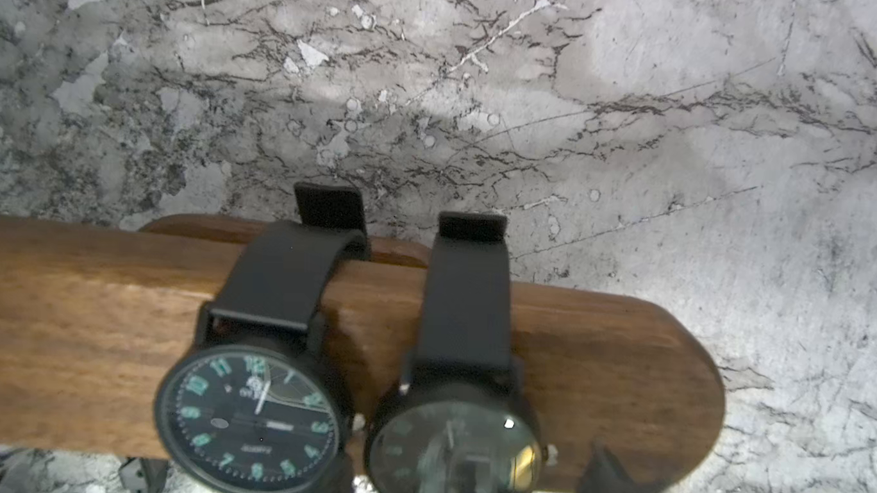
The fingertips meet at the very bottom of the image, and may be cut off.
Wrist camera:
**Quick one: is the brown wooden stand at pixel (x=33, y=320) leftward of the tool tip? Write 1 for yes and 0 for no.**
1

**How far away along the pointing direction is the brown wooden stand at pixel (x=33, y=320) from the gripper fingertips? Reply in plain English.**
The gripper's remaining advance to be level with the brown wooden stand at pixel (x=33, y=320) is 1.2 centimetres.

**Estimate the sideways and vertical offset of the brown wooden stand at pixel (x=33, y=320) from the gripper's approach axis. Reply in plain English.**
In the tool frame, pointing the fingers straight at the brown wooden stand at pixel (x=33, y=320) calls for a shift of 9.6 centimetres left and 3.1 centimetres up.

